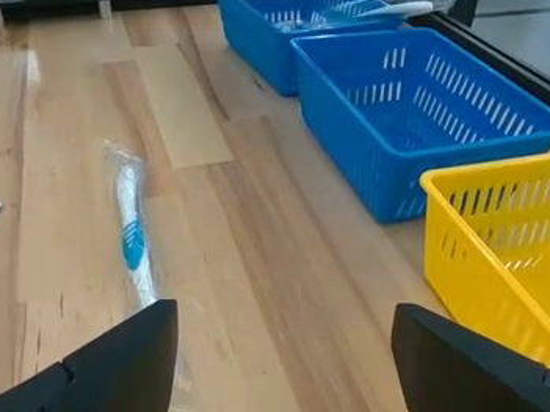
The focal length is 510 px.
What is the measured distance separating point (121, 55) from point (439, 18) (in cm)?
31.4

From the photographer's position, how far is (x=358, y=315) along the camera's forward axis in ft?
0.80

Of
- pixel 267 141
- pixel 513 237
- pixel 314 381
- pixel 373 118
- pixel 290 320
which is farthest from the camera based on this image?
pixel 373 118

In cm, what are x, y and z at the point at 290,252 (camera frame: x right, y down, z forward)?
(0.8, 2.5, 27.5)

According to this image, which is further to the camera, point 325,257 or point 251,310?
point 325,257

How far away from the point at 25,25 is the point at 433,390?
0.55 m

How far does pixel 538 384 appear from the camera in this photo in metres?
0.07

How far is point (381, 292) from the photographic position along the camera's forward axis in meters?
0.26

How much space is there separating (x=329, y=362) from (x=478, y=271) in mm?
73

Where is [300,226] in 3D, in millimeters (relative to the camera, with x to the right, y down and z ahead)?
(14, 12, 292)

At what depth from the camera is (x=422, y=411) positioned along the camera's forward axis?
0.09 meters

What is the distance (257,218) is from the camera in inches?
11.67

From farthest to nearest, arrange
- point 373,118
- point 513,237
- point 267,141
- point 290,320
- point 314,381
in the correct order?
1. point 373,118
2. point 267,141
3. point 513,237
4. point 290,320
5. point 314,381

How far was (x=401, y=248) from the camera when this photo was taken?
0.28 meters

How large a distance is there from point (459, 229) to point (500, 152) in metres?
0.07

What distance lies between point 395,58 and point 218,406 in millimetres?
289

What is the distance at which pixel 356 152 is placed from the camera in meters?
0.30

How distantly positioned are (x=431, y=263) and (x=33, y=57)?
390 millimetres

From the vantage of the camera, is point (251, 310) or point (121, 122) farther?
point (121, 122)

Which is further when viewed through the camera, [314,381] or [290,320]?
[290,320]

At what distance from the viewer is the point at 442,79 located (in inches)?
14.62

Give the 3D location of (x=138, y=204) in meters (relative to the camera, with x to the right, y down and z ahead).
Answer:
(-0.077, -0.001, 0.284)

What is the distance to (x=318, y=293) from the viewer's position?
0.25 meters
